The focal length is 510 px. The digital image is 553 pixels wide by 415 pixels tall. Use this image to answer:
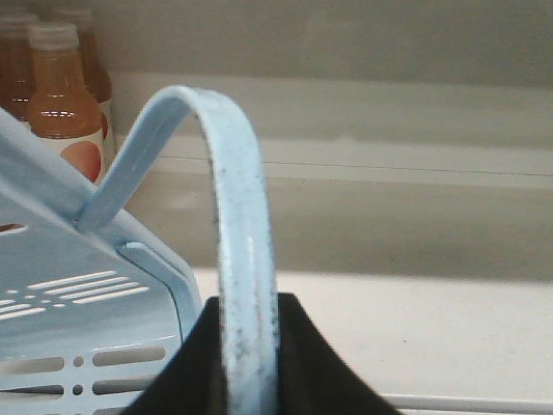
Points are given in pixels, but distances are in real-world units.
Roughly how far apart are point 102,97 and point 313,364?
0.473 metres

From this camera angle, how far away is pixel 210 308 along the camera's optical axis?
3.95 inches

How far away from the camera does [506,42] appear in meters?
0.588

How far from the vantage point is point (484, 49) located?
592 mm

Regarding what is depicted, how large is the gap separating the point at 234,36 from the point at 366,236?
270 mm

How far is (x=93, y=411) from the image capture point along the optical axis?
29.8 centimetres

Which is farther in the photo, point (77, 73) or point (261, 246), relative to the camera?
point (77, 73)

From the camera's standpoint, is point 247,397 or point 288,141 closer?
point 247,397

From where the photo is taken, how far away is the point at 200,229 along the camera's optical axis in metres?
0.498

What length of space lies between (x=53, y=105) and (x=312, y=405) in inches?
17.79

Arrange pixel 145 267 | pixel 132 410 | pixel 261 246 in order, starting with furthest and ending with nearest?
1. pixel 145 267
2. pixel 261 246
3. pixel 132 410

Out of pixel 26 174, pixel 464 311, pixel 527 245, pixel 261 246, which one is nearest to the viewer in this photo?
pixel 261 246

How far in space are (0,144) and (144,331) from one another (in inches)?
6.93

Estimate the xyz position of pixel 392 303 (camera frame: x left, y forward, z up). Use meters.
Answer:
(-0.095, 0.430, -0.079)

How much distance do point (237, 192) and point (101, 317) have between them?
207 millimetres

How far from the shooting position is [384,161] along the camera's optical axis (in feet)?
2.161

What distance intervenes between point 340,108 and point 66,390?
1.466 feet

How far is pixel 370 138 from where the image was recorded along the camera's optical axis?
64.5cm

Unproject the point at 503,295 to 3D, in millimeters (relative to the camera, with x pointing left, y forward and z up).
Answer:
(-197, 461, -76)

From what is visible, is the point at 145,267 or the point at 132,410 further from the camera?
the point at 145,267

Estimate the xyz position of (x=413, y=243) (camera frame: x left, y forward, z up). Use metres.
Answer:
(-0.136, 0.522, -0.036)

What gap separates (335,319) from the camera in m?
0.405

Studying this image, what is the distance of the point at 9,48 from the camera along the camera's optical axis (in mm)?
455
